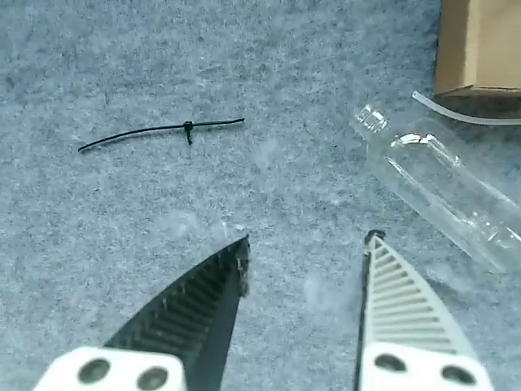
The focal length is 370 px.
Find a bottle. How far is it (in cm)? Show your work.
Pixel: (415, 156)
Edge pixels: (419, 212), (464, 159)
Size in the image = √((464 − 419)² + (212 − 159)²) = 70 px
Real size ≈ 3.8 cm
Depth = focal length × real size ÷ size in the image = 370 × 3.8 ÷ 70 = 20.1 cm
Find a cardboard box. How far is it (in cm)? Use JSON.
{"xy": [464, 49], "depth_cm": 16.2}
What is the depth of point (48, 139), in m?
0.239
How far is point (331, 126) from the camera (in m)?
0.213
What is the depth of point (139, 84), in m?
0.224
